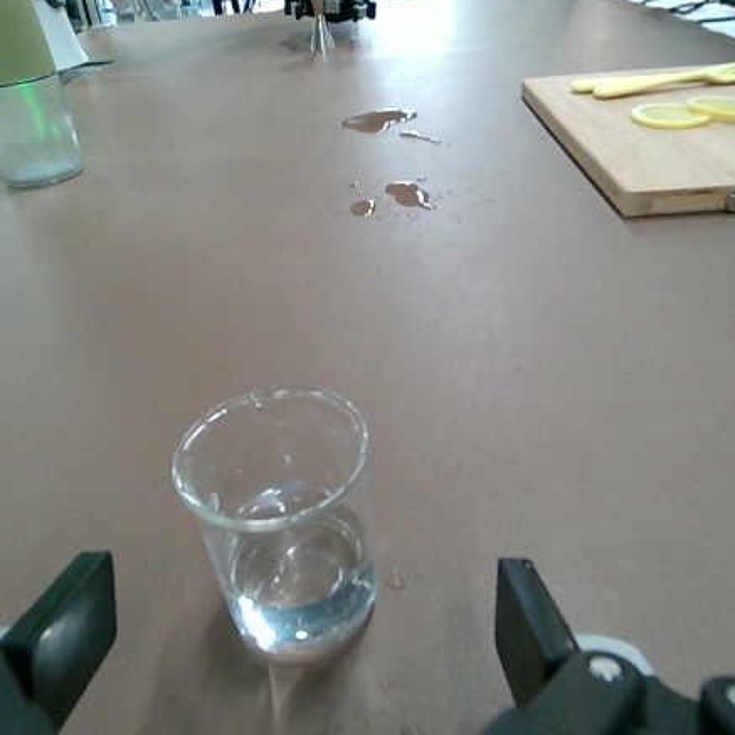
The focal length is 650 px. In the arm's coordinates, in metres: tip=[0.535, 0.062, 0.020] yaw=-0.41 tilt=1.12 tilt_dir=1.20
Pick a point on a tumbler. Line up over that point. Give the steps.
Tumbler: at (280, 522)
Where the gripper would land: (323, 630)
Error right in the picture ≈ -0.010 m
Error up in the picture ≈ 0.020 m
Picture right, in the arm's axes = (cos(yaw), sin(yaw)) = (cos(-0.41), sin(-0.41)) = (0.917, -0.399)
Picture up, in the arm's axes = (-sin(yaw), cos(yaw)) = (0.399, 0.917)
Move = error right * picture right + error up * picture up = -0.010 * (0.917, -0.399) + 0.020 * (0.399, 0.917) = (-0.001, 0.022) m
Target = tip + move = (0.535, 0.062) + (-0.001, 0.022) = (0.534, 0.084) m
Distance to move = sqrt((-0.001)^2 + 0.022^2) = 0.022 m
Lined up before the move (within 0.02 m)? 0.022 >= 0.02, so no
